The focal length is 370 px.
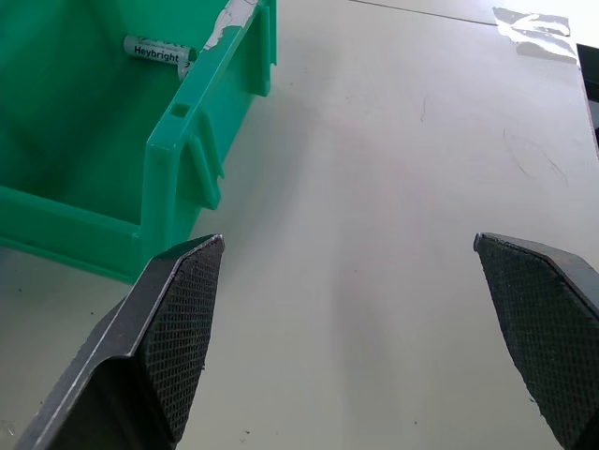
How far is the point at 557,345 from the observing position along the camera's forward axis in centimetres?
6.8

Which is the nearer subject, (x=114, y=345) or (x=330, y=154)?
(x=114, y=345)

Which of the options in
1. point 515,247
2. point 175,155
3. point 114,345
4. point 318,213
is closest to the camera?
point 114,345

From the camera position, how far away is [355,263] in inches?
7.43

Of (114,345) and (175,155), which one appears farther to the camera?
(175,155)

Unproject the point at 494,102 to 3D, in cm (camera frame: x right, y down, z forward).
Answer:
(14.8, -9.0, 27.1)

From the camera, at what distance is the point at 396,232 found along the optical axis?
0.200 meters

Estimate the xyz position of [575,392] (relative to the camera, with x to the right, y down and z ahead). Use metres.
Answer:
(0.049, 0.029, 0.064)

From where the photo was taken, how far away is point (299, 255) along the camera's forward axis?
0.620ft

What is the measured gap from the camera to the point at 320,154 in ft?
0.746

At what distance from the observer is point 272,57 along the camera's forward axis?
25.0cm

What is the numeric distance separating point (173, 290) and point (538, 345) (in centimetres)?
7.3

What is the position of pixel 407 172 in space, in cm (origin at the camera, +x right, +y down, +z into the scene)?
(6.9, -3.2, 22.7)

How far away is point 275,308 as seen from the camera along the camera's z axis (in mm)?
174

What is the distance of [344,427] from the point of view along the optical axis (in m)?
0.152

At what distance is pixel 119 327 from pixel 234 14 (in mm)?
171

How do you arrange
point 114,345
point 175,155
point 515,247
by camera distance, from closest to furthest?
1. point 114,345
2. point 515,247
3. point 175,155

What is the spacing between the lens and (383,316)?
175 millimetres

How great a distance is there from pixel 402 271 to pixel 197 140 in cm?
11.7

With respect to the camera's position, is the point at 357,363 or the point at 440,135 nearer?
the point at 357,363

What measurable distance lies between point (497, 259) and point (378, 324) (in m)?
0.092

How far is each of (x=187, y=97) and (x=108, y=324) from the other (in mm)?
108

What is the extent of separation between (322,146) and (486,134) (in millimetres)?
117
